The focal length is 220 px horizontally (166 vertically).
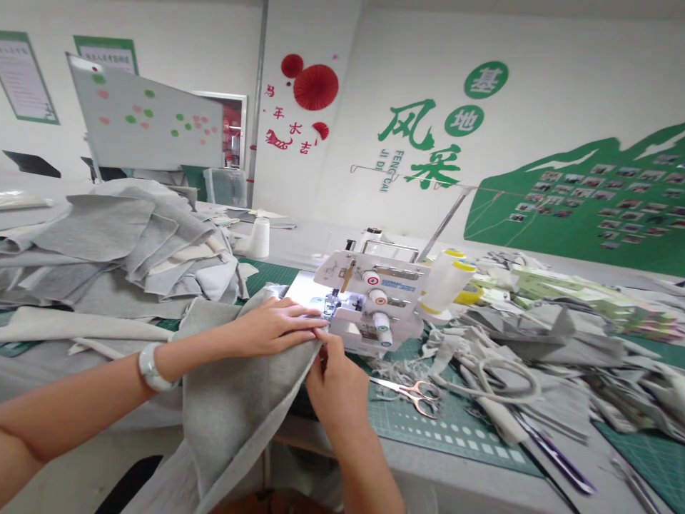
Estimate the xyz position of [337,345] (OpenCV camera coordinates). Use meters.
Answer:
(-0.008, 0.147, 0.283)

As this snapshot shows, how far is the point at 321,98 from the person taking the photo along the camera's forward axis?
2.175 m

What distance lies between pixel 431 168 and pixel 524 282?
8.869 ft

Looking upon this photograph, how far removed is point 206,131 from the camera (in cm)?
232.6

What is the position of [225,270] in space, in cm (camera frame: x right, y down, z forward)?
(-28.9, 4.5, 50.9)

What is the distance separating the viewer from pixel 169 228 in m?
0.423

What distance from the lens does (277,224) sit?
3.547ft

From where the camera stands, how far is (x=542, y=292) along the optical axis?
32.16 inches

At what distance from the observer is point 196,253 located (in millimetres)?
469

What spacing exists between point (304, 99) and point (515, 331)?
287.2cm

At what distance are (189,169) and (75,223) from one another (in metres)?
2.727

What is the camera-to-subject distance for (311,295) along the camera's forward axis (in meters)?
0.411

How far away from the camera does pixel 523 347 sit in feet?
1.716

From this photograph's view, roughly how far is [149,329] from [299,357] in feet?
0.931

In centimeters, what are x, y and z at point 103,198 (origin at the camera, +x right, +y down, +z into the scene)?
(-48.2, -15.6, 36.8)

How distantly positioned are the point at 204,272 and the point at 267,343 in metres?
0.320

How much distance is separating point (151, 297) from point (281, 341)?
1.127 ft

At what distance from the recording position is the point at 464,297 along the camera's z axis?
0.753 meters

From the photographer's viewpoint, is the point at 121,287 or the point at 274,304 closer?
the point at 274,304
